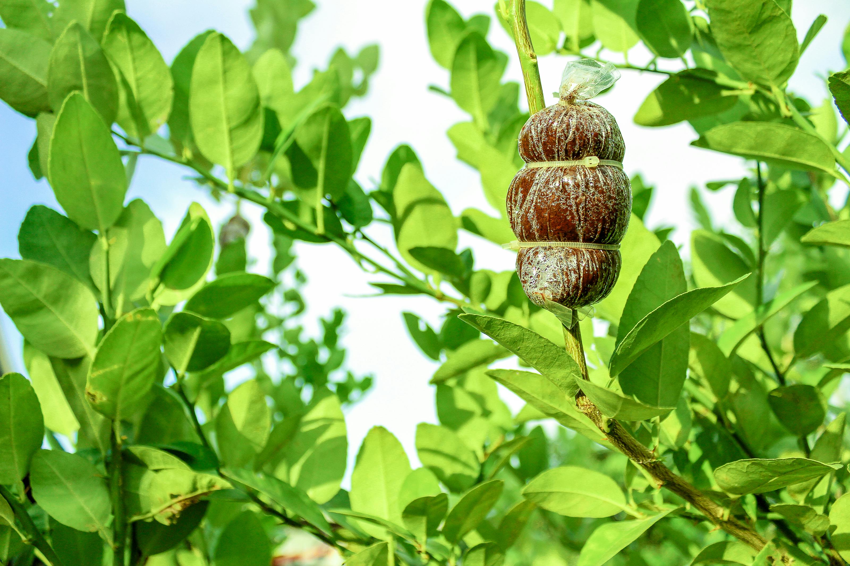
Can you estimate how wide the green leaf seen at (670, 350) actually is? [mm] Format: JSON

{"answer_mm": 38}

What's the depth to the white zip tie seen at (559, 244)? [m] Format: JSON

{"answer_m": 0.416}

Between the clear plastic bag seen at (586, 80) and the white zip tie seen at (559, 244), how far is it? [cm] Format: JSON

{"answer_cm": 8.2}

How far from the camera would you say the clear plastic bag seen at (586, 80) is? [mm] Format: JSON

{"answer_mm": 434}

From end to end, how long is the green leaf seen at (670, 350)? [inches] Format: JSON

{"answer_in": 3.4}

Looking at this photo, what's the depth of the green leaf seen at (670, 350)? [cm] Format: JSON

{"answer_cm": 48.9}

